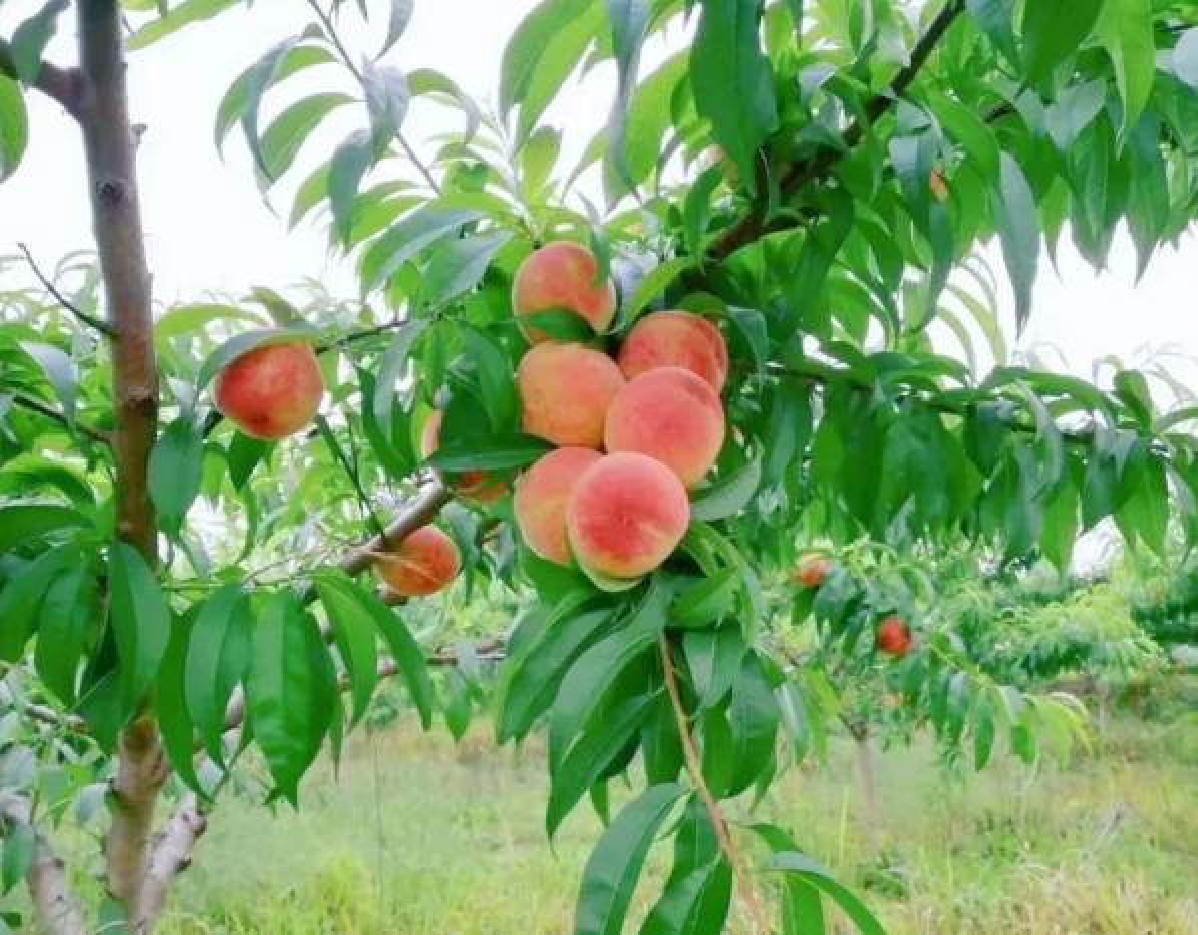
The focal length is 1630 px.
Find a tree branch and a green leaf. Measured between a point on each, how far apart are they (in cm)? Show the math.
Tree branch: pixel (63, 297), depth: about 95.4 cm
Green leaf: pixel (289, 691), depth: about 100.4 cm
Offset across the image: about 26.7 cm
Depth offset = 100.4 - 95.4 = 5.0 cm
Total distance = sqrt(offset across the image^2 + depth offset^2) = sqrt(26.7^2 + 5.0^2) = 27.2 cm
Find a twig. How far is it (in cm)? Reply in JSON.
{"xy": [61, 418], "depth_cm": 108.1}
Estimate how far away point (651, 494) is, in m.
0.909
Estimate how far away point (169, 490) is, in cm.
98.9
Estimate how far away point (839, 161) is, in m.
0.956
